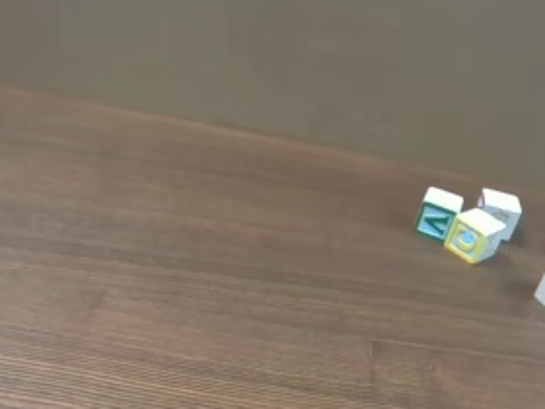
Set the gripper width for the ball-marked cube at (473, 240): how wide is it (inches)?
1.5
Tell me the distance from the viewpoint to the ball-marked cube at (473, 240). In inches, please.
19.2
